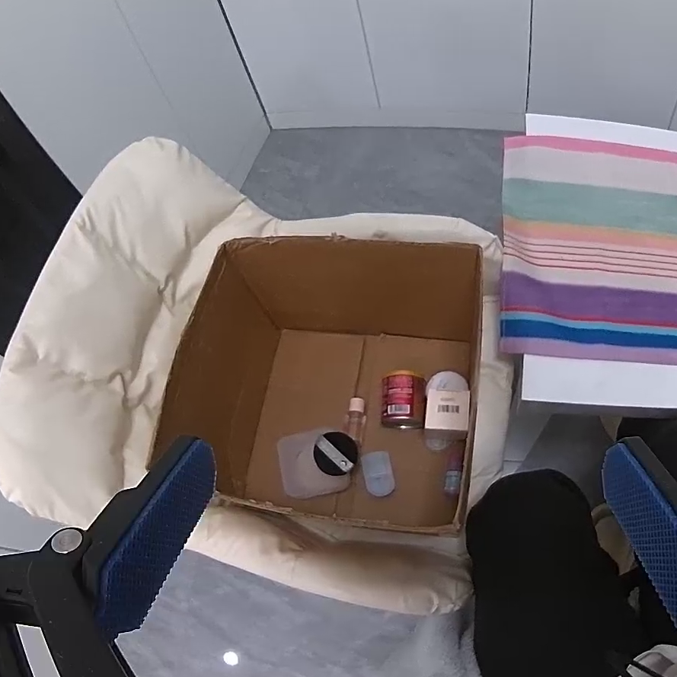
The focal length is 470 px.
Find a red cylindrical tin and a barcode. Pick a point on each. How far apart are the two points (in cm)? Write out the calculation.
Red cylindrical tin: at (403, 398), depth: about 55.1 cm
Barcode: at (448, 407), depth: about 53.8 cm
Gap in the image plane: about 5.4 cm
Depth gap = 55.1 - 53.8 = 1.3 cm
Total distance = sqrt(gap in the image plane^2 + depth gap^2) = sqrt(5.4^2 + 1.3^2) = 5.6 cm
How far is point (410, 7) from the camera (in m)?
1.058
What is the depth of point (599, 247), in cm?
63.7
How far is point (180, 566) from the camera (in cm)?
89.3
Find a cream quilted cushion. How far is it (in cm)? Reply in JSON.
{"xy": [106, 279], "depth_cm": 48.3}
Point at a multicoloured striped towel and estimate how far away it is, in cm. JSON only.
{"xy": [661, 257], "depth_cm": 61.8}
